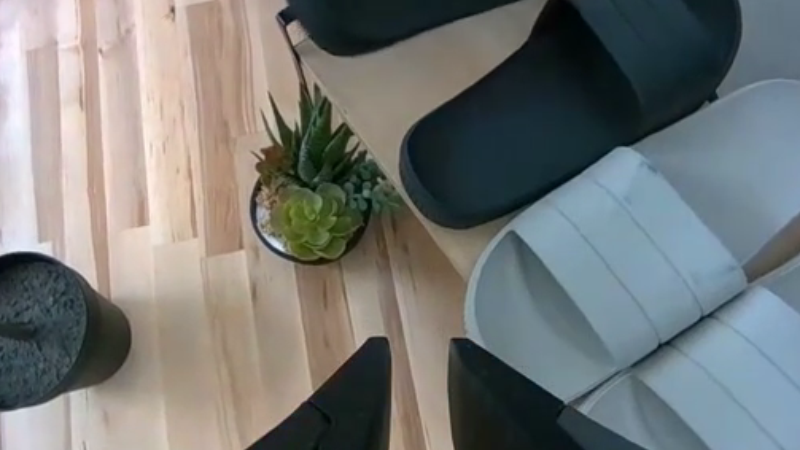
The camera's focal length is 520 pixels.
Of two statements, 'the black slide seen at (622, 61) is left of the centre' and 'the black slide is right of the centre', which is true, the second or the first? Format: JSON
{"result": "the second"}
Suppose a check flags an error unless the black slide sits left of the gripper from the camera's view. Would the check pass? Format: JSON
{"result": "no"}
